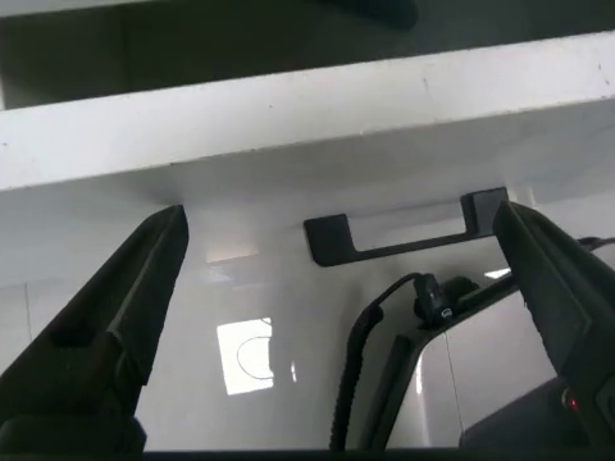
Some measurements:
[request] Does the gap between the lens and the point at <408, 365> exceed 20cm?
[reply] Yes.
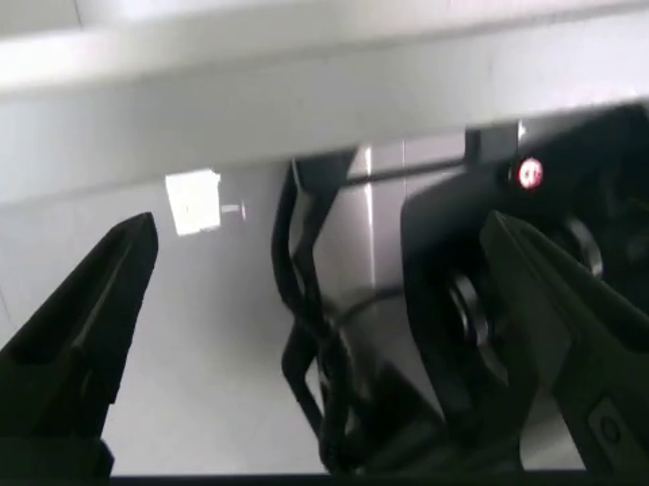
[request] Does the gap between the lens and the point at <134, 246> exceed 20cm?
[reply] No.
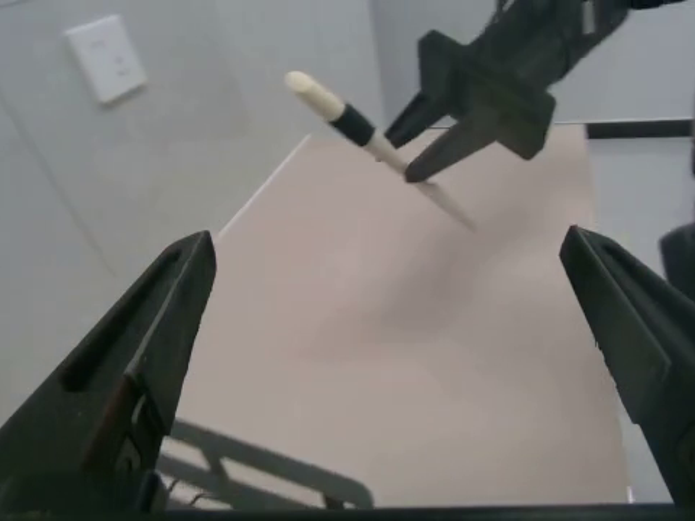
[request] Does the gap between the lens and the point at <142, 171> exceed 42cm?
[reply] Yes.
